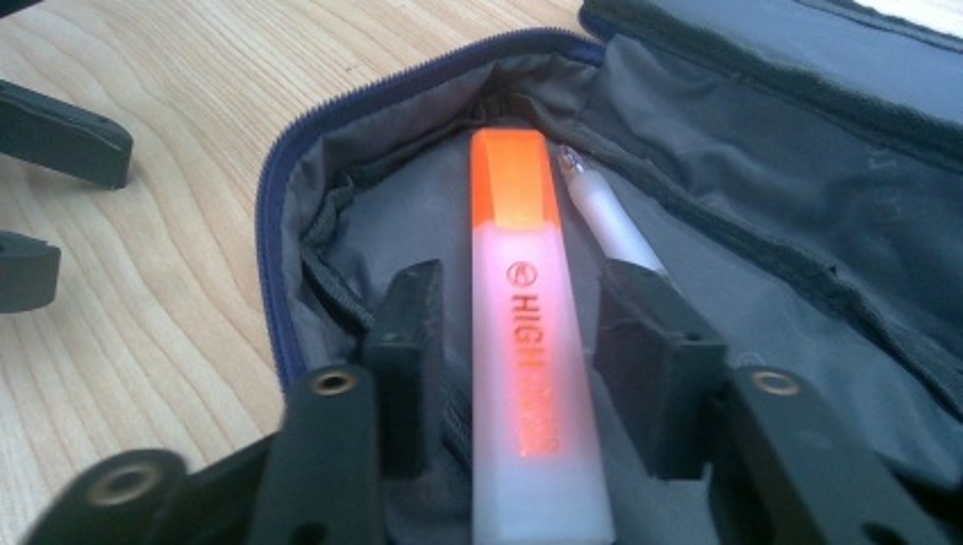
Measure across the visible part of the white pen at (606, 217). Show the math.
Real size: about 1.1 cm
Endpoints: (590, 228), (622, 207)
Apparent size = sqrt((622 - 590)^2 + (228 - 207)^2) = 38 px
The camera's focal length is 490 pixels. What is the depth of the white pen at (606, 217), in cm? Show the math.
Distance from the camera = focal length * real size / apparent size = 490 * 1.1 / 38 = 14.2 cm
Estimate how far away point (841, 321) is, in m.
0.124
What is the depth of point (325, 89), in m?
0.204
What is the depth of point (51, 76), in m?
0.227
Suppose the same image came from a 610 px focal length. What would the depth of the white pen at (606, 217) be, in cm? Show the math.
Distance from the camera = focal length * real size / apparent size = 610 * 1.1 / 38 = 17.7 cm
